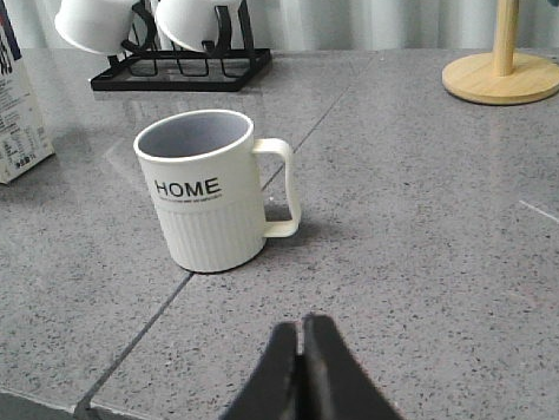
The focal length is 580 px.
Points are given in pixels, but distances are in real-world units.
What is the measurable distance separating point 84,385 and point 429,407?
0.195 metres

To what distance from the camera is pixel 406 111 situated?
1.962ft

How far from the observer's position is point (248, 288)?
1.278ft

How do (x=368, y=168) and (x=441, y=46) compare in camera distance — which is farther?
(x=441, y=46)

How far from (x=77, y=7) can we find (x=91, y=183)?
10.57 inches

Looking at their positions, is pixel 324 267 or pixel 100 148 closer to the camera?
pixel 324 267

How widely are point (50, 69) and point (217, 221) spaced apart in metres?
0.775

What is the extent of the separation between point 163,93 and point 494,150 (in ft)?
1.516

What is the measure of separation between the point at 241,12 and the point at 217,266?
0.452 metres

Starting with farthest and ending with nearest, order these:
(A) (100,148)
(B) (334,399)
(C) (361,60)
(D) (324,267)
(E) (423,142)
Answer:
(C) (361,60)
(A) (100,148)
(E) (423,142)
(D) (324,267)
(B) (334,399)

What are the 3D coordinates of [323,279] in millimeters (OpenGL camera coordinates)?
(30, -46, -385)

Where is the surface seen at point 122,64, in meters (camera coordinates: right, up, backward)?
(-0.234, 0.217, -0.876)

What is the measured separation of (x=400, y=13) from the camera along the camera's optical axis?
2.496 ft

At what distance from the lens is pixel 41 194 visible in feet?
1.921

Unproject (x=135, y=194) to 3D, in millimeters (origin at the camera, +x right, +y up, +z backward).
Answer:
(-134, 15, -546)

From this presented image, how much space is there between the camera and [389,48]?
0.783 m

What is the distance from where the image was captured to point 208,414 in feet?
1.000

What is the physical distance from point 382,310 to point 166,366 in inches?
5.19

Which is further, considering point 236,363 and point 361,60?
point 361,60

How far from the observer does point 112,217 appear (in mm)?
517

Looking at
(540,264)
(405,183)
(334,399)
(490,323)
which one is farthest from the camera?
(405,183)

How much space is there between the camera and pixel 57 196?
574 millimetres

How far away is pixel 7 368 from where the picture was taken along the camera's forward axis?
0.366m
